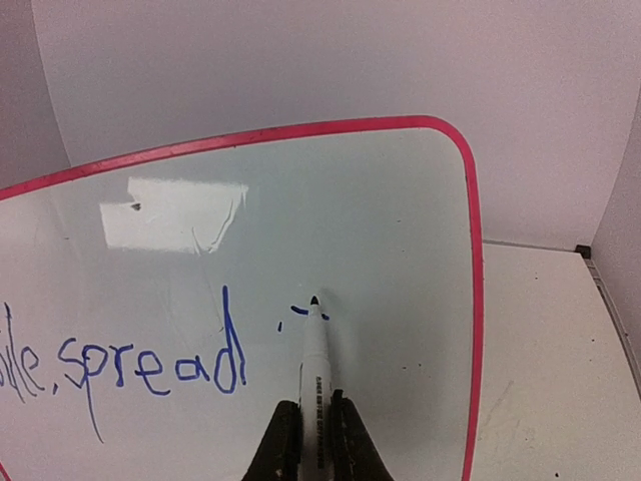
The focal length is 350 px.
Query: Looking at this photo, is the point at [418, 396] farther from the camera than the point at [487, 337]? Reply YES or NO.
Result: NO.
Query: Work out how far the point at [156, 96] is from the camera's viewpoint. Round it.
Result: About 0.55 m.
Query: Could you estimate how far the point at [455, 175] is from the camera? Round it.
Result: About 0.15 m.
Query: How far off is the point at [52, 143] from whoever took this picture? Round it.
Result: About 0.67 m.
